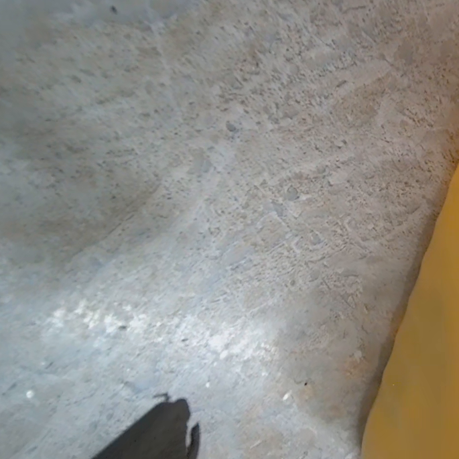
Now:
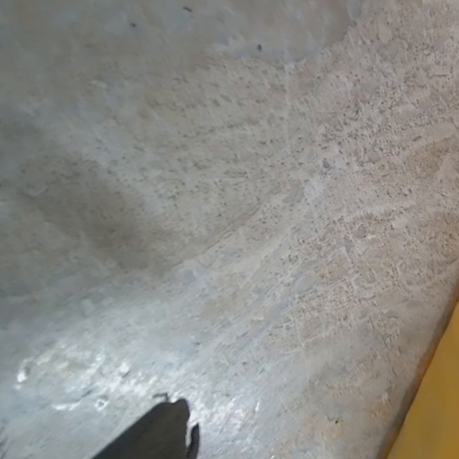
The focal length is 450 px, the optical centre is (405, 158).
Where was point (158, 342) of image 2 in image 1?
[78, 330]
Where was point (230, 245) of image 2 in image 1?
[136, 226]
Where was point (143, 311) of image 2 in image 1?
[52, 302]
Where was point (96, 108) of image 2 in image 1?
out of view
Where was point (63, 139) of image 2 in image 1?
out of view
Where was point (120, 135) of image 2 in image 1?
out of view
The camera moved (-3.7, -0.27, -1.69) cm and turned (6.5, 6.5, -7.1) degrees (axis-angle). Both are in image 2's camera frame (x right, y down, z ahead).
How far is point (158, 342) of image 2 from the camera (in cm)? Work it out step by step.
Same point in image 1: (78, 330)
Lens distortion: small, but non-square pixels can throw off triangulation
Estimated depth ≈ 11.7 cm
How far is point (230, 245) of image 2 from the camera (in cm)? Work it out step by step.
Same point in image 1: (136, 226)
Lens distortion: small, but non-square pixels can throw off triangulation
Estimated depth ≈ 12.3 cm
